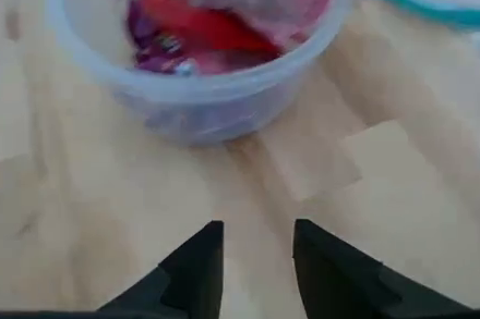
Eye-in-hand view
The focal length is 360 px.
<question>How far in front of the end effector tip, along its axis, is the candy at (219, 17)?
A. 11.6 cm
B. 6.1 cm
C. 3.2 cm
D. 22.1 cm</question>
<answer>A</answer>
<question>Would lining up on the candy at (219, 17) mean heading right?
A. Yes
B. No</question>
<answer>B</answer>
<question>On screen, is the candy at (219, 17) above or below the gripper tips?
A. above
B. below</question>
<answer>A</answer>
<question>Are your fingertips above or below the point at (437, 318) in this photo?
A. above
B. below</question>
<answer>A</answer>
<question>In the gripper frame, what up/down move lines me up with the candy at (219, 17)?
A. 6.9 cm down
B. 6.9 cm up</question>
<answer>B</answer>
